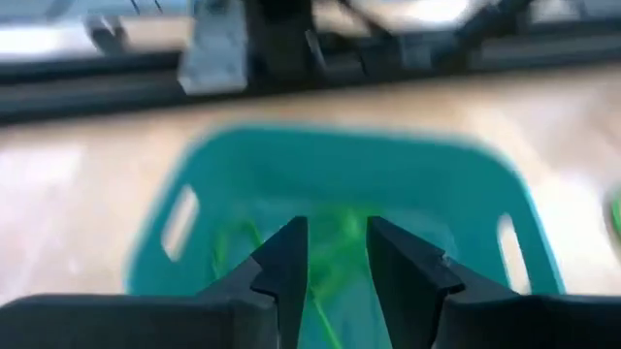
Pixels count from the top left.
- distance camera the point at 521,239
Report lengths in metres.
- Estimated at 0.130 m.
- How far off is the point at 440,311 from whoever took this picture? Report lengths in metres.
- Around 0.063 m.
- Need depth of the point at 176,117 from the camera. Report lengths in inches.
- Estimated at 10.0 in.
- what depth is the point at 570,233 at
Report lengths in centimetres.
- Estimated at 18.3 cm.
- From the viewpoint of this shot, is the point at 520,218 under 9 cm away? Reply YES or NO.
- NO
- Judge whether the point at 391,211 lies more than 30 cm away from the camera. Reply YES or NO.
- NO
